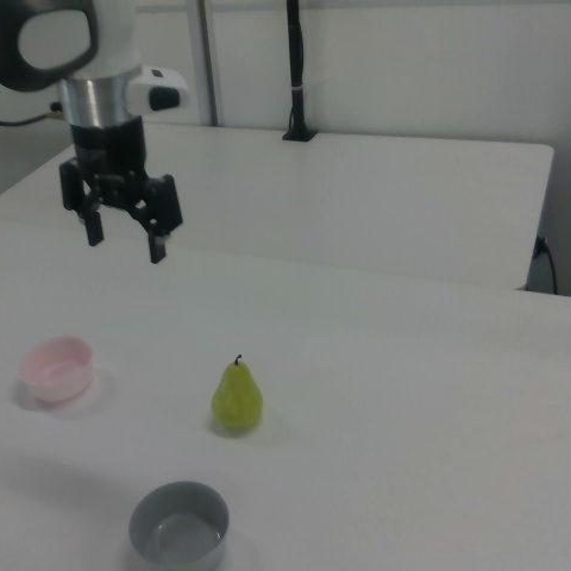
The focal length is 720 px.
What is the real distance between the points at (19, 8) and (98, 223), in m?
0.304
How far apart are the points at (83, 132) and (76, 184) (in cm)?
10.6
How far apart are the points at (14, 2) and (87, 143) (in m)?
0.170
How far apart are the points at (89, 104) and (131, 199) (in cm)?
11.9
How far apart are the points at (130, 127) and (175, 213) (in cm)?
10.4
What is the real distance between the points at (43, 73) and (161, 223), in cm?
21.0
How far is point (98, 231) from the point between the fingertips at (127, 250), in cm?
4.6
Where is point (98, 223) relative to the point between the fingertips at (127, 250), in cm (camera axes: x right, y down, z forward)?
-3.6, -3.3, 1.1
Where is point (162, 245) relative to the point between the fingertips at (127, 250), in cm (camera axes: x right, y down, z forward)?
4.2, -0.3, -4.3
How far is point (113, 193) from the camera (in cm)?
77.4
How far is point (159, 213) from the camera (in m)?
0.761
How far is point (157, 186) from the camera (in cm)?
74.7
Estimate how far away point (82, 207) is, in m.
0.825
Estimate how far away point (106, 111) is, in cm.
70.2
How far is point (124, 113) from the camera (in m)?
0.711
